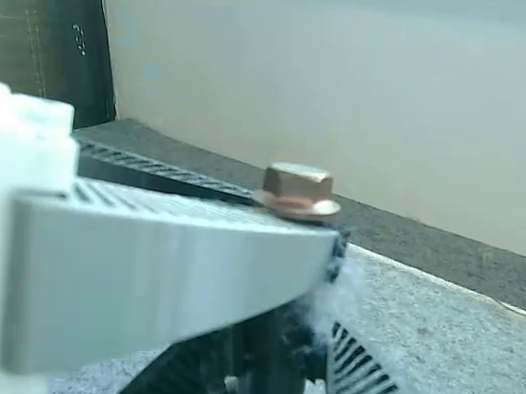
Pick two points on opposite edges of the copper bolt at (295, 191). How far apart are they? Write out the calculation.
Actual size ≈ 1.7 cm
Endpoints: (262, 187), (332, 197)
Size in pixels = √((332 − 262)² + (197 − 187)²) = 71 px
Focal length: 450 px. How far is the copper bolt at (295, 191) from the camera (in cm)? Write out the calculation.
Depth = focal length × actual size / size in pixels = 450 × 1.7 / 71 = 10.8 cm
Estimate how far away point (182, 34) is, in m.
0.61
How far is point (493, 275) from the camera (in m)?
0.42
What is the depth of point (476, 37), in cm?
41.4
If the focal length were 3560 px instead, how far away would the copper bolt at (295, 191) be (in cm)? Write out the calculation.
Depth = focal length × actual size / size in pixels = 3560 × 1.7 / 71 = 85.2 cm
